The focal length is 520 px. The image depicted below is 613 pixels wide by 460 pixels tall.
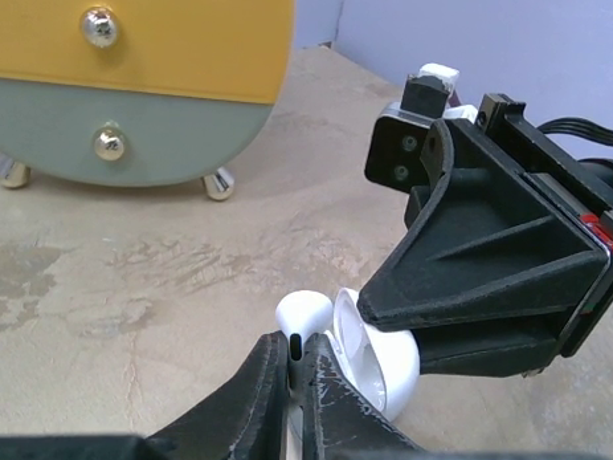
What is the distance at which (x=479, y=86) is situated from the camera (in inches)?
25.52

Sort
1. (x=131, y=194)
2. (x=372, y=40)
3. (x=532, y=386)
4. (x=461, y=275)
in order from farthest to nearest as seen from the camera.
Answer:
(x=372, y=40) > (x=131, y=194) > (x=532, y=386) > (x=461, y=275)

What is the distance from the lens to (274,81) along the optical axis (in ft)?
1.157

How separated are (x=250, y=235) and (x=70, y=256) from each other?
0.127 metres

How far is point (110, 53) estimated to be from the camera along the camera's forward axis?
1.063ft

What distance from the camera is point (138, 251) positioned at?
36.4cm

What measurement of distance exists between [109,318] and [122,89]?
5.76 inches

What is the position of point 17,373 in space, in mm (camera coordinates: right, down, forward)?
(-154, 76, 274)

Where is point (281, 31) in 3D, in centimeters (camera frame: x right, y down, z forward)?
(-1.6, -12.5, 33.3)

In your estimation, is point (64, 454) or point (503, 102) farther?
point (503, 102)

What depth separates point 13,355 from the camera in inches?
11.09

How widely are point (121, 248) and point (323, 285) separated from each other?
0.473 ft

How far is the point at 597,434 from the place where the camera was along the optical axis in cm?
30.3

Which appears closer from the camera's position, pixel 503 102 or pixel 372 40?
pixel 503 102

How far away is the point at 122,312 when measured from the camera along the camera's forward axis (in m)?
0.318

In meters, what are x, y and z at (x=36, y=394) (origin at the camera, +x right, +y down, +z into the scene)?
(-0.140, 0.085, 0.266)

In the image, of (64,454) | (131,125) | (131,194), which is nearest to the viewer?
(64,454)

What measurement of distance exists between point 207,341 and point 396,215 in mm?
217

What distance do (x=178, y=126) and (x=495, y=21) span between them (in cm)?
43.2

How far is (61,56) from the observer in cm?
32.1

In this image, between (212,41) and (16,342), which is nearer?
(16,342)

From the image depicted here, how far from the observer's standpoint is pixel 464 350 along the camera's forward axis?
16.8cm
